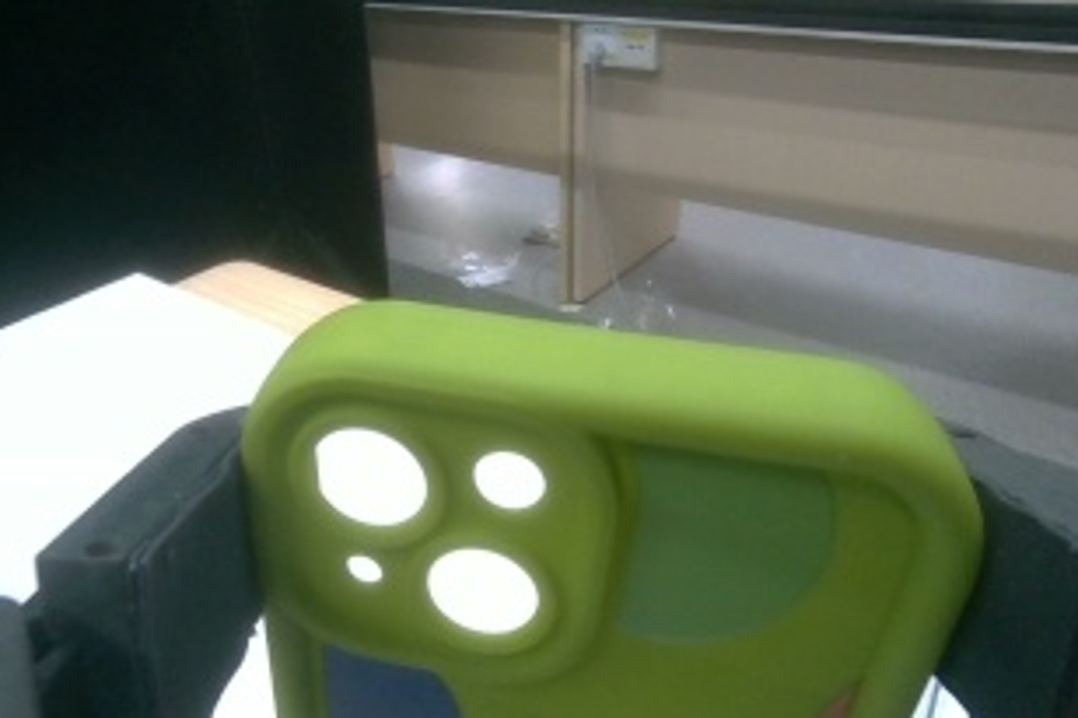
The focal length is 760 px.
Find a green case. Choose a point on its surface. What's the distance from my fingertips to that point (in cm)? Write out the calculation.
Where the fingertips would meet: at (556, 437), depth ≈ 11.2 cm
Green case: at (617, 541), depth ≈ 8.0 cm
Ahead = object depth - fingertip depth = 8.0 - 11.2 = -3.2 cm
Right of the fingertips ≈ 0.4 cm
Down from the fingertips ≈ 0.9 cm
Total distance = √(ahead² + right² + down²) = √((-3.2)² + 0.4² + 0.9²) = 3.3 cm
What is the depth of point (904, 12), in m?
1.11
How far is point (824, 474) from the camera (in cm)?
7.5
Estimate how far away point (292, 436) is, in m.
0.08
